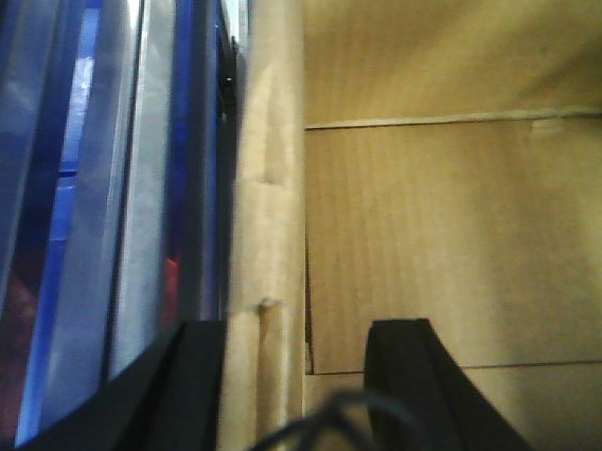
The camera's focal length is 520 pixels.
range delta the surface at (306, 329) minus the surface at (235, 226)	7.1 inches
distance between the surface at (141, 305) and the surface at (91, 428)	8.4 inches
the surface at (39, 146) camera range	12.8 inches
deeper of the surface at (91, 428) and the surface at (568, 104)	the surface at (568, 104)
the surface at (141, 305) camera depth	10.9 inches
depth to the surface at (375, 183)	12.3 inches
straight-line distance the surface at (375, 183) to the surface at (306, 329)	3.8 inches
